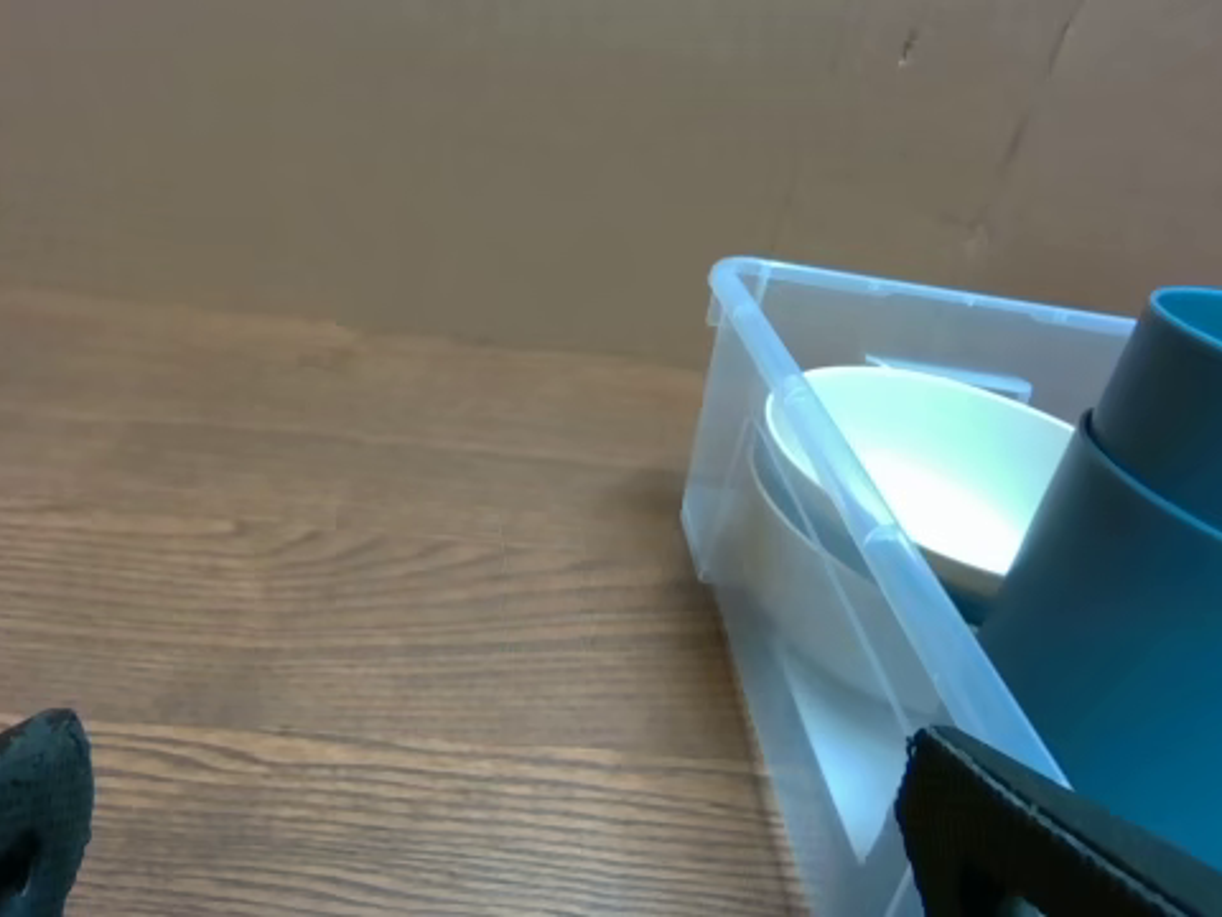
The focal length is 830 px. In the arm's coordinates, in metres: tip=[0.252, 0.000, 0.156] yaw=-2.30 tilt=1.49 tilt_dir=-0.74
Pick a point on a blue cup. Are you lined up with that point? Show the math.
Blue cup: pixel (1202, 416)
Going straight down, the gripper lands: below the image
Gap right in the image ≈ 0.128 m
Gap up in the image ≈ 0.070 m
Image right, in the arm's axes = (cos(yaw), sin(yaw)) = (cos(-2.30), sin(-2.30)) = (-0.666, -0.746)
Image up, in the arm's axes = (-sin(yaw), cos(yaw)) = (0.746, -0.666)
Move = gap right × image right + gap up × image up = 0.128 × (-0.666, -0.746) + 0.070 × (0.746, -0.666) = (-0.033, -0.142) m
Target = tip + move = (0.252, 0.000) + (-0.033, -0.142) = (0.219, -0.142) m
Length of the move = √((-0.033)² + (-0.142)²) = 0.146 m
Lined up (within 0.02 m)? 0.146 ≥ 0.02, so no
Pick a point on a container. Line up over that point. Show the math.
Container: pixel (800, 319)
Going straight down, the gripper lands: below the image
Gap right in the image ≈ 0.159 m
Gap up in the image ≈ 0.329 m
Image right, in the arm's axes = (cos(yaw), sin(yaw)) = (cos(-2.30), sin(-2.30)) = (-0.666, -0.746)
Image up, in the arm's axes = (-sin(yaw), cos(yaw)) = (0.746, -0.666)
Move = gap right × image right + gap up × image up = 0.159 × (-0.666, -0.746) + 0.329 × (0.746, -0.666) = (0.140, -0.338) m
Target = tip + move = (0.252, 0.000) + (0.140, -0.338) = (0.392, -0.338) m
Length of the move = √(0.140² + (-0.338)²) = 0.366 m
Lined up before moving (within 0.02 m)? 0.366 ≥ 0.02, so no
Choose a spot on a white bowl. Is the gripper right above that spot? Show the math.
White bowl: pixel (961, 449)
Going straight down, the gripper lands: below the image
Gap right in the image ≈ 0.246 m
Gap up in the image ≈ 0.292 m
Image right, in the arm's axes = (cos(yaw), sin(yaw)) = (cos(-2.30), sin(-2.30)) = (-0.666, -0.746)
Image up, in the arm's axes = (-sin(yaw), cos(yaw)) = (0.746, -0.666)
Move = gap right × image right + gap up × image up = 0.246 × (-0.666, -0.746) + 0.292 × (0.746, -0.666) = (0.054, -0.378) m
Target = tip + move = (0.252, 0.000) + (0.054, -0.378) = (0.306, -0.378) m
Length of the move = √(0.054² + (-0.378)²) = 0.382 m
Lined up (within 0.02 m)? 0.382 ≥ 0.02, so no
